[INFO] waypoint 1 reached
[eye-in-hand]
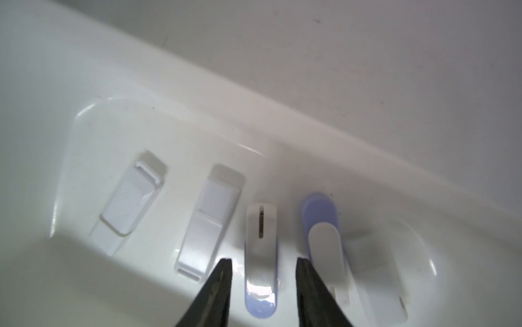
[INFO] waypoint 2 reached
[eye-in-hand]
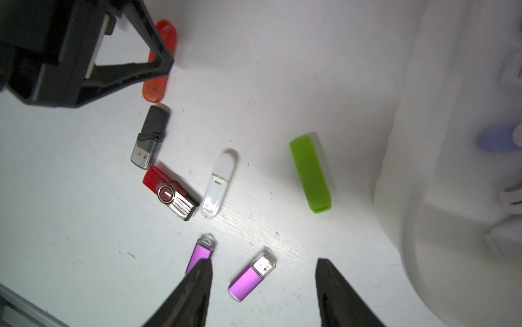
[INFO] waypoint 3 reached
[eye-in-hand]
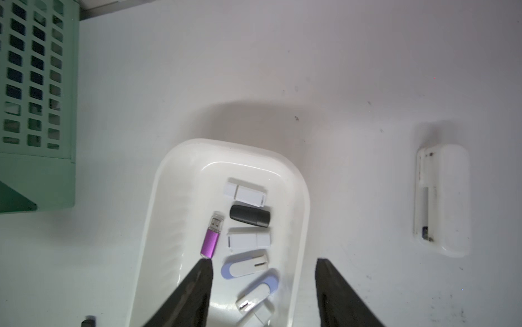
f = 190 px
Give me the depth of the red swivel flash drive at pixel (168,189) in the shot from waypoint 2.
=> That's 163mm.
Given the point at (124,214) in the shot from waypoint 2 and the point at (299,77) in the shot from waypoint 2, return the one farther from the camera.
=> The point at (124,214) in the shot from waypoint 2, it's more distant.
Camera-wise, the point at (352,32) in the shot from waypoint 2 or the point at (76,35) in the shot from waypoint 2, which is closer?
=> The nearer one is the point at (76,35) in the shot from waypoint 2.
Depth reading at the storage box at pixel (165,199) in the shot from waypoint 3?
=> I'd say 212mm.
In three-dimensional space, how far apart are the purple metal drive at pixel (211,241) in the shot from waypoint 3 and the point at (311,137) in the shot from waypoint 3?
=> I get 178mm.
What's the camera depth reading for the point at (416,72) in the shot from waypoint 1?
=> Around 91mm.
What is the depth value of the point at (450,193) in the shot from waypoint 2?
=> 145mm or so.
